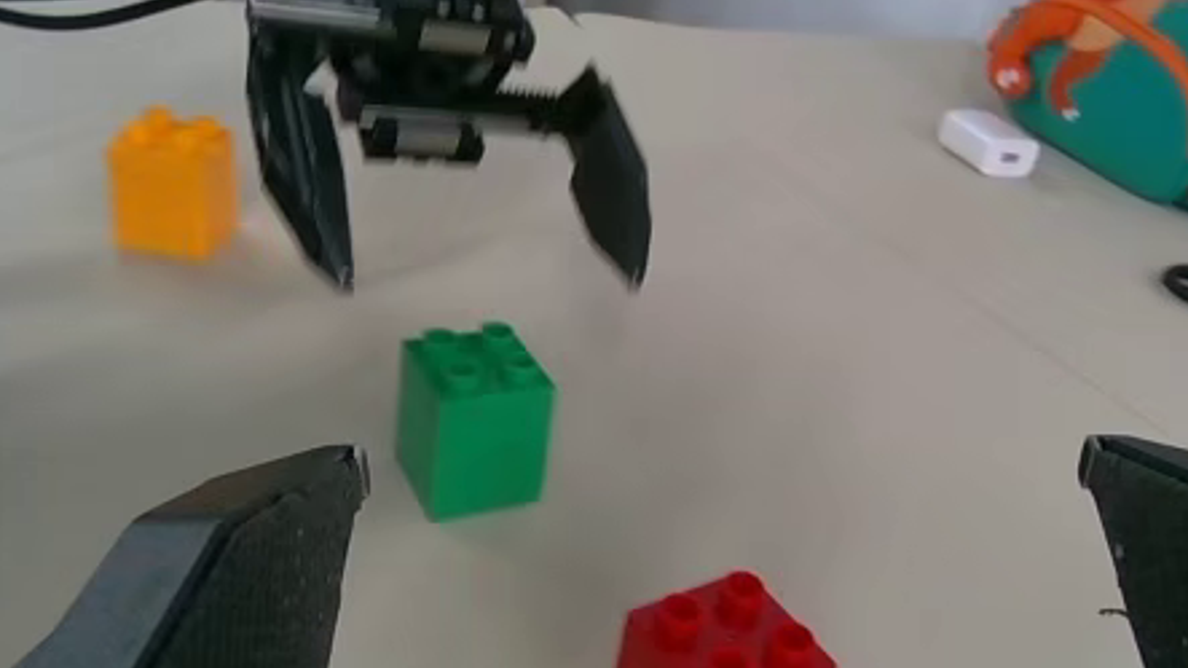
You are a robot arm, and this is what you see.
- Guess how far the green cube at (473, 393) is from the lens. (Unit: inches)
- around 10.5 in
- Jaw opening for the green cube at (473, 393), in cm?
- around 4.1 cm
